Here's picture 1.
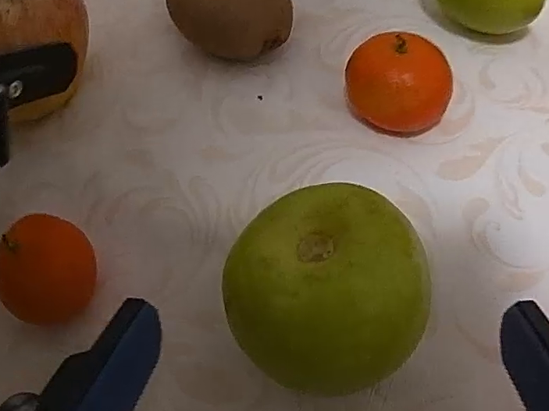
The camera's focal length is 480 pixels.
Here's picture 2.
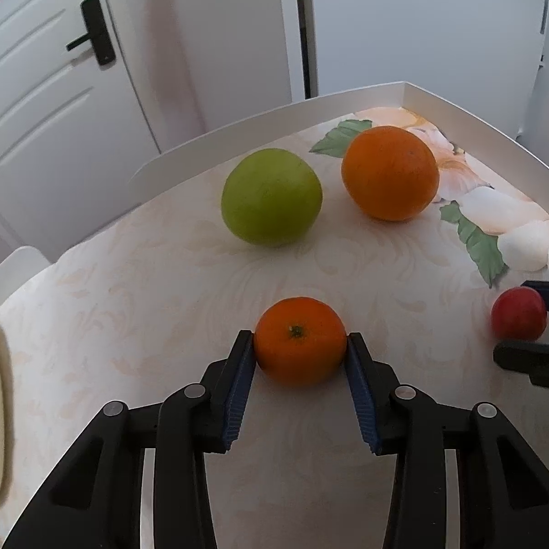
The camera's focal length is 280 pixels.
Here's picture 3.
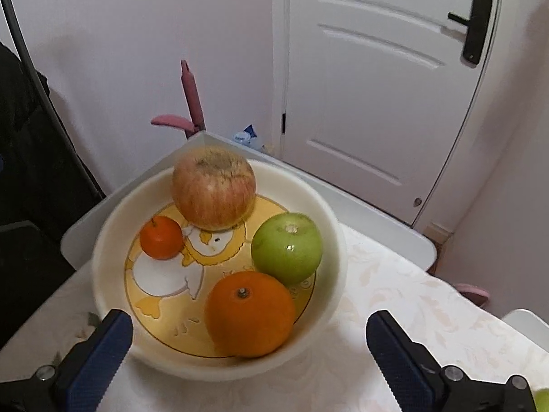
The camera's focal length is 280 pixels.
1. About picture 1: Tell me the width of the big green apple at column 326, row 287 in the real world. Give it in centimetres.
Side to side, the width of the big green apple at column 326, row 287 is about 4.9 centimeters.
